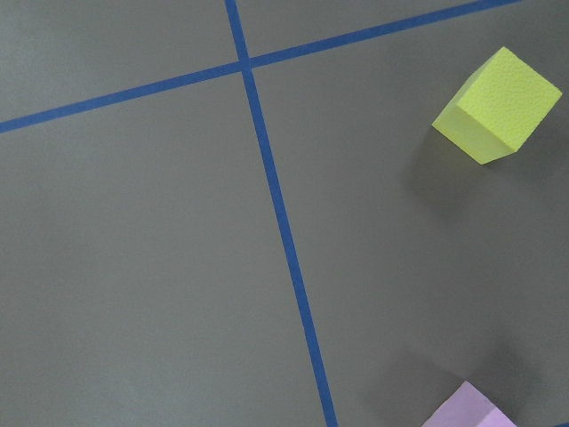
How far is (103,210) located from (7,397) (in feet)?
0.66

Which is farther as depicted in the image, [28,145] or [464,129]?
[28,145]

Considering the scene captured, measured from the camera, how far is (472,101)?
324 millimetres

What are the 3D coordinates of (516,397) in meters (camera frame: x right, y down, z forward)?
(0.214, 0.167, 0.378)

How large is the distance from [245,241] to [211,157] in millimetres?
86

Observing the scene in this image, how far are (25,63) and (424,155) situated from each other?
39.5cm

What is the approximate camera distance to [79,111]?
1.304 ft

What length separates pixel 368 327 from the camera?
0.38 metres

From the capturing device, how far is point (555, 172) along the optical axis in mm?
383

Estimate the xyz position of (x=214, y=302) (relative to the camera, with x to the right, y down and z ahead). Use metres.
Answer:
(-0.066, 0.082, 0.389)

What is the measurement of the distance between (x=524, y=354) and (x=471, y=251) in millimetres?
106

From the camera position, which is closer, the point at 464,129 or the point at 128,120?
the point at 464,129

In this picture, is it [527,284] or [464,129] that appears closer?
[464,129]

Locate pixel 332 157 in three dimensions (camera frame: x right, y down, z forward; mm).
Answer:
(45, -54, 390)

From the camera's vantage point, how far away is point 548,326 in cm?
37.8

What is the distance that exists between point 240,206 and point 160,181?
8.0 centimetres

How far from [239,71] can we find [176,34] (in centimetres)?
7.1

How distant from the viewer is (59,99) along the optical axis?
1.307ft

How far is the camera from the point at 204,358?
0.39 meters

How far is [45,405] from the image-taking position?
1.283 ft

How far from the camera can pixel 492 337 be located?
0.38 m
